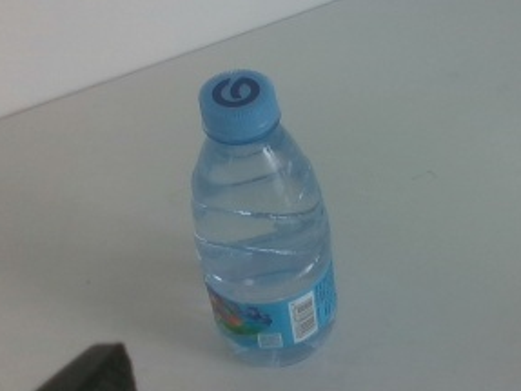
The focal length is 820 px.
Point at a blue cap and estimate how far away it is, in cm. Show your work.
Position in the image: (236, 95)
Opposite edges: (202, 113), (276, 100)
Size in the image = √((276 − 202)² + (113 − 100)²) = 75 px
Real size ≈ 2.9 cm
Depth = focal length × real size ÷ size in the image = 820 × 2.9 ÷ 75 = 31.7 cm
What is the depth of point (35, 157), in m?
0.552
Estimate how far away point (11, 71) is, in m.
0.563
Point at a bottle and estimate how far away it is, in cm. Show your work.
Position in the image: (262, 217)
Opposite edges: (195, 224), (326, 211)
Size in the image = √((326 − 195)² + (224 − 211)²) = 132 px
Real size ≈ 5.9 cm
Depth = focal length × real size ÷ size in the image = 820 × 5.9 ÷ 132 = 36.7 cm
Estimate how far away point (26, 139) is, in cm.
56.5
